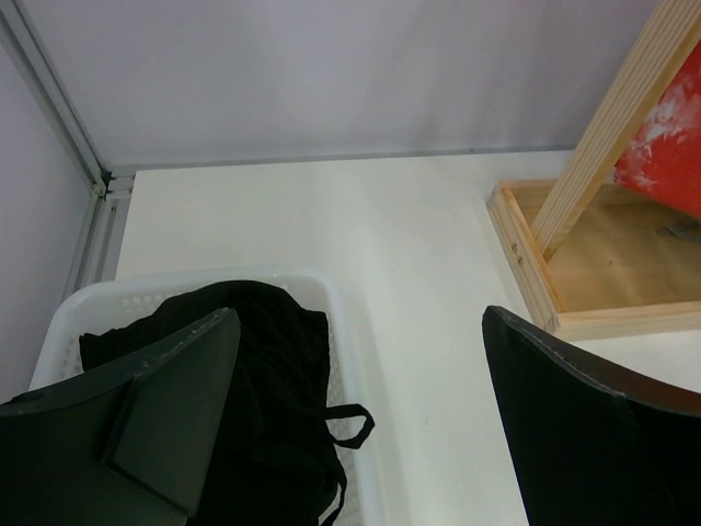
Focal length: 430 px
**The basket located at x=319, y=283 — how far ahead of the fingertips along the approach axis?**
7.2 inches

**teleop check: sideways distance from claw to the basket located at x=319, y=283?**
left 1.6 inches

